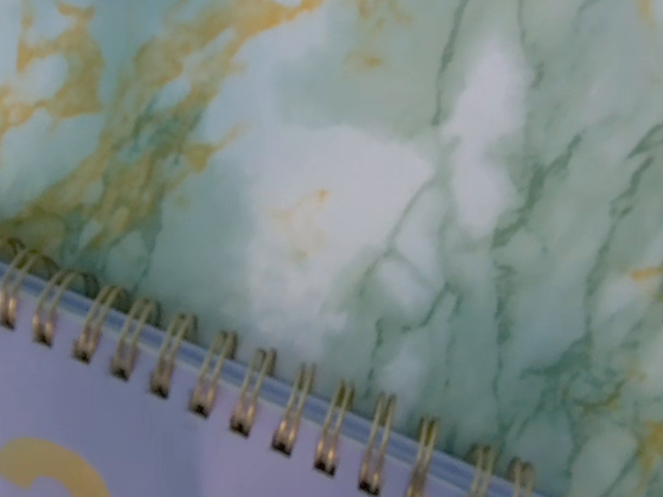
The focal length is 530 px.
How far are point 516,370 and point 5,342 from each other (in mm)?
99

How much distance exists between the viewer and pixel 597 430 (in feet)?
0.289

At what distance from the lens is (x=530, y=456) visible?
0.093 meters

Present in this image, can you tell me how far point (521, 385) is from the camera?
92 mm

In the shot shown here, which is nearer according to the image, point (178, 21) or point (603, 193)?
point (603, 193)

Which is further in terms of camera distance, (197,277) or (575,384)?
(197,277)

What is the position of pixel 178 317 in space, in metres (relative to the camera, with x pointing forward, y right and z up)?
(0.111, -0.030, -0.013)

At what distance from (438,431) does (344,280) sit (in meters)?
0.032

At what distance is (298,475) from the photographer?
0.320ft

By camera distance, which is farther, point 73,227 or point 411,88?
point 73,227

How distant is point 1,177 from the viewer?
0.124 m

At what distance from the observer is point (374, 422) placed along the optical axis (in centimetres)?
9.9

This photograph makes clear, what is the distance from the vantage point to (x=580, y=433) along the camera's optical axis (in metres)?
0.089

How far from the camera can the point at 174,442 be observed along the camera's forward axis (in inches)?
4.03

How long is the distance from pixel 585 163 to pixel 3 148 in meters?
0.118

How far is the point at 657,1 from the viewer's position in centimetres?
7.9

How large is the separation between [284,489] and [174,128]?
0.224 ft

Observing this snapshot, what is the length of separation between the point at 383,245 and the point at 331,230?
0.010m

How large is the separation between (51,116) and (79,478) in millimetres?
69

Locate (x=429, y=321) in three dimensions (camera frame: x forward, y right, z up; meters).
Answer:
(0.096, 0.019, -0.013)

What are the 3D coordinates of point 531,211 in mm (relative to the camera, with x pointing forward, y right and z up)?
(88, 35, 6)
